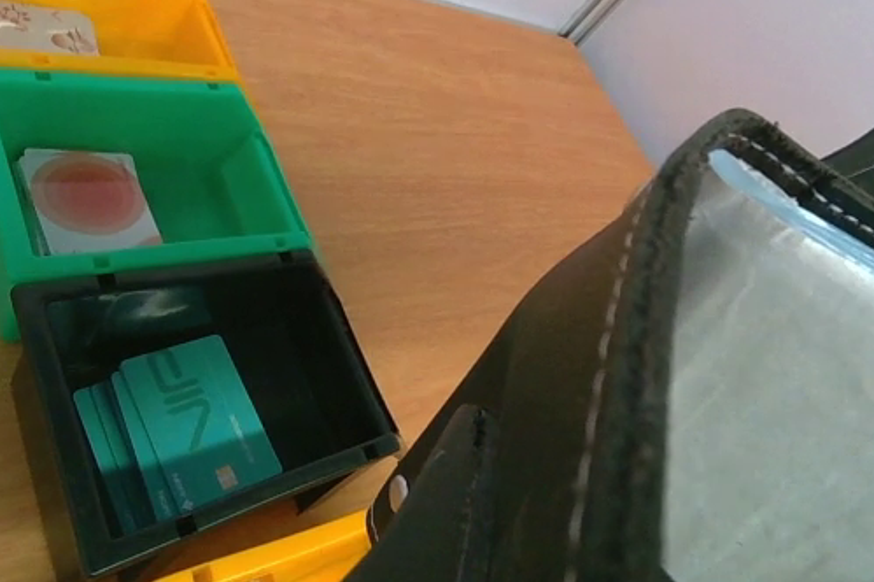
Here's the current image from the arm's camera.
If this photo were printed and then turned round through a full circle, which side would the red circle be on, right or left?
left
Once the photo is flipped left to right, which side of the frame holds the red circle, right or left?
right
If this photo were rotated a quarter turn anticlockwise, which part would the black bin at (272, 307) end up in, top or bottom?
bottom
